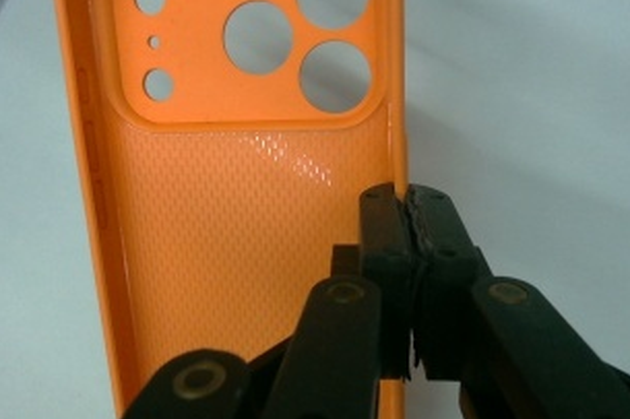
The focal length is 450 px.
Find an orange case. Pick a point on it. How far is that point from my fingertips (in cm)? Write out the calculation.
Where the fingertips would meet: at (398, 219), depth ≈ 11.2 cm
Orange case: at (228, 172), depth ≈ 9.3 cm
Ahead = object depth - fingertip depth = 9.3 - 11.2 = -1.9 cm
Right of the fingertips ≈ -3.7 cm
Down from the fingertips ≈ -1.1 cm
Total distance = √(ahead² + right² + down²) = √((-1.9)² + (-3.7)² + (-1.1)²) = 4.3 cm
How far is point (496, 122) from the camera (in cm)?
14.4
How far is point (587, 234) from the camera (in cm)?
13.9
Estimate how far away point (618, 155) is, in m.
0.138
